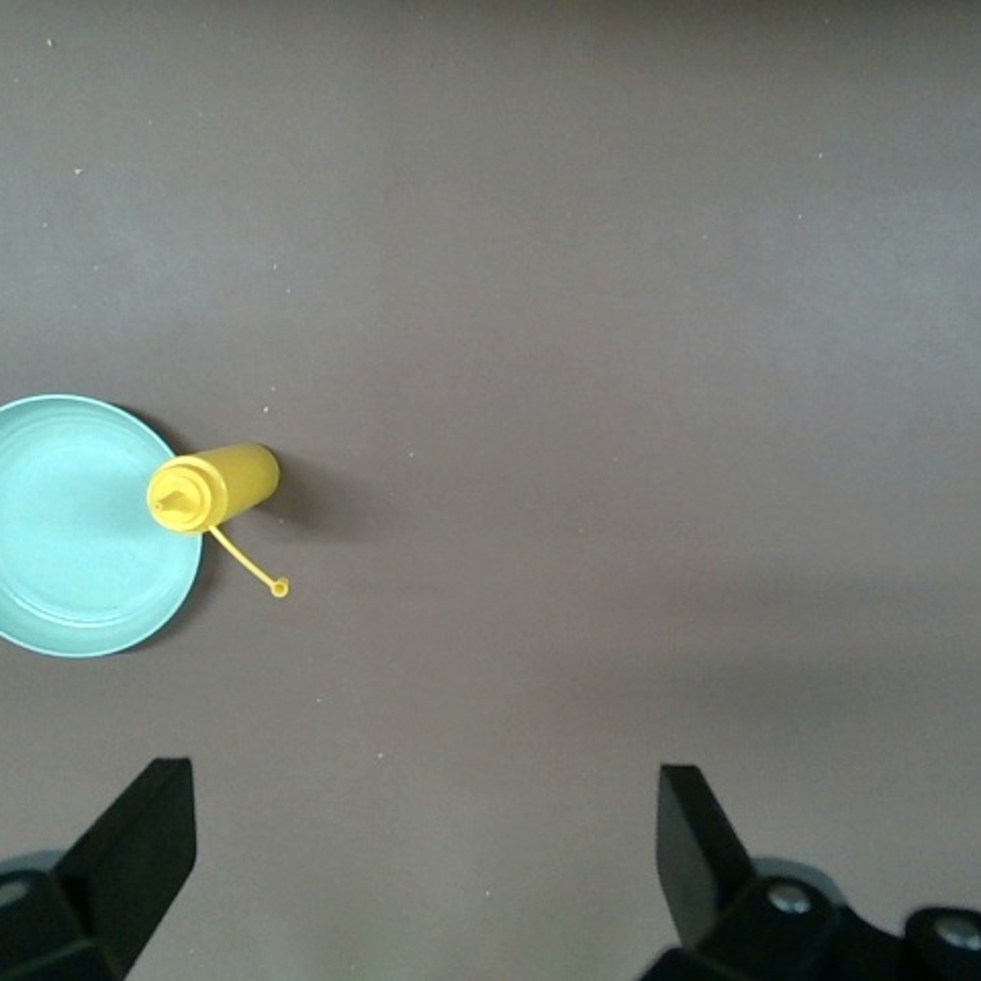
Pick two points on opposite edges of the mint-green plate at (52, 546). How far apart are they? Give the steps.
Physical size: about 19.6 cm
Edge pixels: (21, 402), (104, 652)
Size in pixels = sqrt((104 - 21)^2 + (652 - 402)^2) = 263 px
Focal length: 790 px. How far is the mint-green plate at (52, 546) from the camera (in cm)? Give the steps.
Distance from the camera = focal length * physical size / size in pixels = 790 * 19.6 / 263 = 58.9 cm
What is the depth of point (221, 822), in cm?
64.7
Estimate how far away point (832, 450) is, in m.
0.614
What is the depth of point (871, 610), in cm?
63.3
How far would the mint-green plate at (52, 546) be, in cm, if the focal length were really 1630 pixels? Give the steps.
Distance from the camera = focal length * physical size / size in pixels = 1630 * 19.6 / 263 = 121.5 cm
